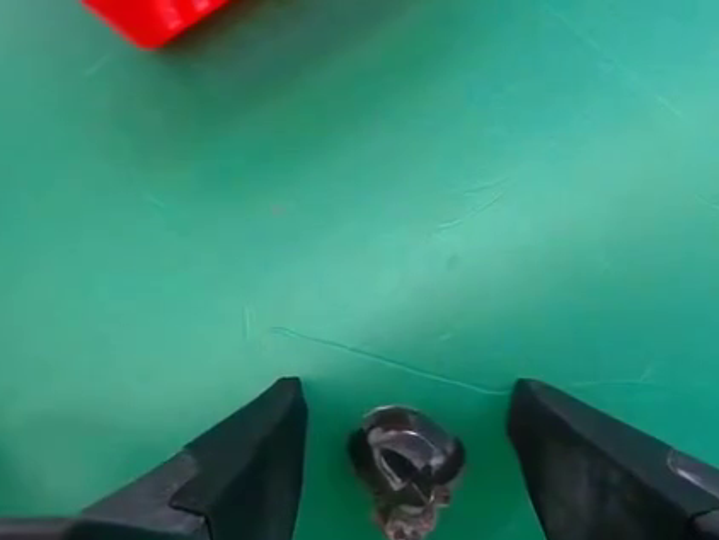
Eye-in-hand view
> For alignment with the small dark glassy skull near x=404, y=469, how should the TCP move sideways and vertically in the tool frame in cm?
left 0.2 centimetres, down 0.6 centimetres
> What's the range from the camera to the small dark glassy skull near x=404, y=469 in cm?
about 10.0 centimetres
